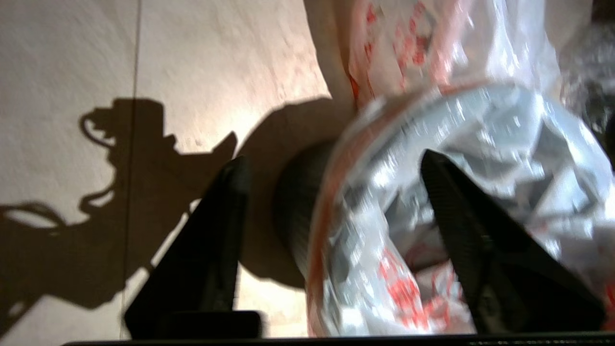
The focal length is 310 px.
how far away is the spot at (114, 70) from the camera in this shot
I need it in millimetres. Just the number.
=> 380
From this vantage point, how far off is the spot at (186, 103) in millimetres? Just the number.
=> 406
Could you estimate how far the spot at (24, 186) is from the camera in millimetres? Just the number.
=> 364
